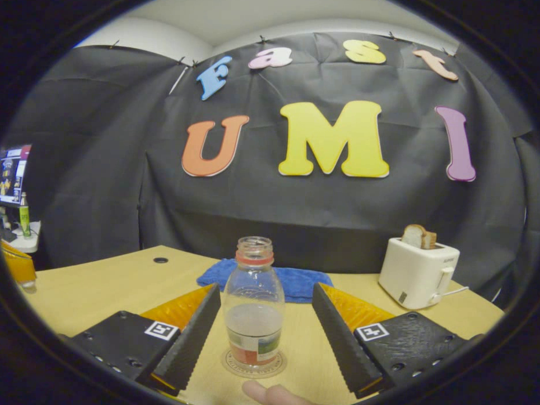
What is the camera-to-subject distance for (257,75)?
72.9cm

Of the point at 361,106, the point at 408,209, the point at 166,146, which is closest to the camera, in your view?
the point at 408,209

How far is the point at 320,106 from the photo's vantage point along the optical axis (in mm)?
581

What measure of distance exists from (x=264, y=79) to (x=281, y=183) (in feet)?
1.97

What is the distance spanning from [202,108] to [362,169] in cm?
85.9

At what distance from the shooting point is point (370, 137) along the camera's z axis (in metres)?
0.50

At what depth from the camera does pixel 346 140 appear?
53.7 cm

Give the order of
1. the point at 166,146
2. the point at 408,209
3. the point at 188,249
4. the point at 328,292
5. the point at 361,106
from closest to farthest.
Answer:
the point at 328,292, the point at 408,209, the point at 361,106, the point at 188,249, the point at 166,146

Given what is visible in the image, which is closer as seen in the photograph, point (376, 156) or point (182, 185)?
point (376, 156)

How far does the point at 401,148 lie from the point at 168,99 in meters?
1.40

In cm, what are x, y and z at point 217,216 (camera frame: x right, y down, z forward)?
(-20.2, 5.9, 69.2)

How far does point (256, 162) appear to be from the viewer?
0.66 metres

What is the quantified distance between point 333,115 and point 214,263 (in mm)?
724

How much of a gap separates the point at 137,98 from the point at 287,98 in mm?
989

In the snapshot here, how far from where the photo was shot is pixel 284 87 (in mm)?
656

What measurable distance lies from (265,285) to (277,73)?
93.6cm

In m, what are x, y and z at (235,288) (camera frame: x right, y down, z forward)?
(-0.030, 0.084, 0.144)

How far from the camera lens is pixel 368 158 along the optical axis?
0.50m

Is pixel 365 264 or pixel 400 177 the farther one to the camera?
pixel 365 264

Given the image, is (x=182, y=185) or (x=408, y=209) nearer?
(x=408, y=209)

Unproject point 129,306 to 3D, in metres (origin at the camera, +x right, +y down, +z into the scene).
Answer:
(-0.304, 0.252, 0.252)

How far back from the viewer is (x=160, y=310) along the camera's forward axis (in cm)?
8.4

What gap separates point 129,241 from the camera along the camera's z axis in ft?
2.57
